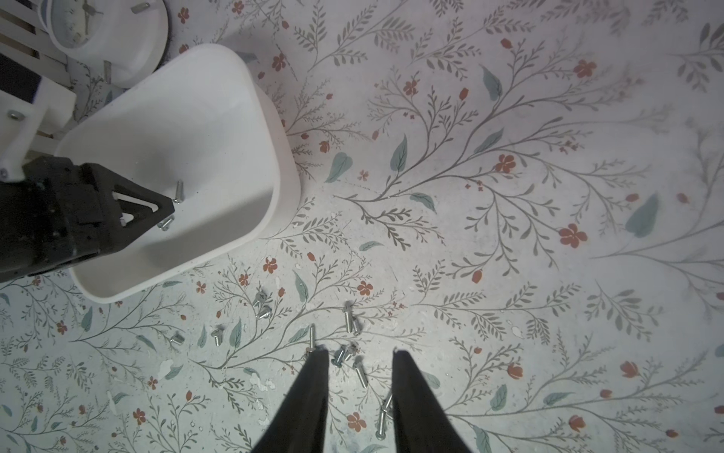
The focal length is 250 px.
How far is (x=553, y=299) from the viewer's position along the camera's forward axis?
21.1 cm

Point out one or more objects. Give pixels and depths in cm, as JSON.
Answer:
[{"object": "worktop", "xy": [549, 275], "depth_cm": 21.2}]

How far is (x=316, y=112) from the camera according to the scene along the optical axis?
26.0 cm

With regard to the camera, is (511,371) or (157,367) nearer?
(511,371)

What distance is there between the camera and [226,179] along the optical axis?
28.3 cm

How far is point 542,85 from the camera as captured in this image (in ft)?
0.699

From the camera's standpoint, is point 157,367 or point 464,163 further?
point 157,367

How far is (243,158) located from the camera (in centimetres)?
27.7

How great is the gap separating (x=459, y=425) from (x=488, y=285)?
12.1cm

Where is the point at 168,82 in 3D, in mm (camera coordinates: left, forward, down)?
(173, 231, -118)

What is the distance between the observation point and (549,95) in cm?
21.2

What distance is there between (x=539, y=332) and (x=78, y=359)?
550 millimetres

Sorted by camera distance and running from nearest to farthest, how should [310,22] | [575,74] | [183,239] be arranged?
[575,74] → [310,22] → [183,239]

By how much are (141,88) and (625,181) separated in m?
0.419

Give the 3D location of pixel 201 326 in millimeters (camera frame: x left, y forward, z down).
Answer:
(182, 294, 114)

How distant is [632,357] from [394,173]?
0.769ft

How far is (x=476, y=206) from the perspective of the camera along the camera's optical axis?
0.225 metres

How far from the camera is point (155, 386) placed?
31.0 centimetres
